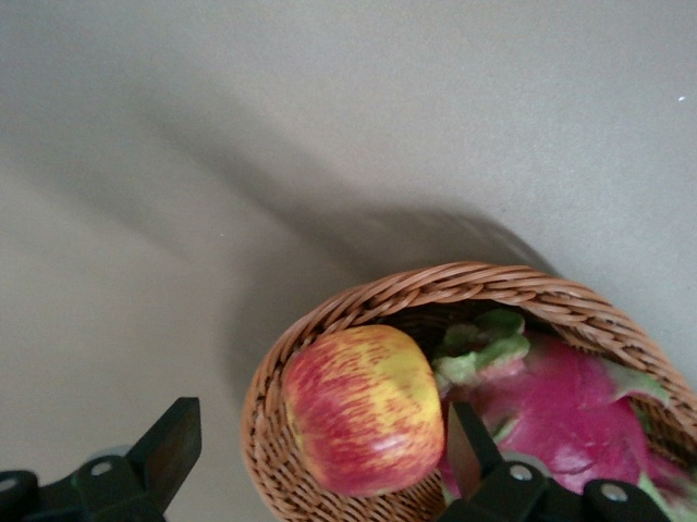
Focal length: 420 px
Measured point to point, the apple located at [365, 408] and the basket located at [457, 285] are 7 cm apart.
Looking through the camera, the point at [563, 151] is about 23 cm away.
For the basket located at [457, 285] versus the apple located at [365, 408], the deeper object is the basket.
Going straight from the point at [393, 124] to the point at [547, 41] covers 9 cm.
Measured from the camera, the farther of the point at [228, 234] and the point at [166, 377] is the point at [166, 377].
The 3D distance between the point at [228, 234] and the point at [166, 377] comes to 13 cm.
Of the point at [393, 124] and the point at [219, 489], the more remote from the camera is the point at [219, 489].
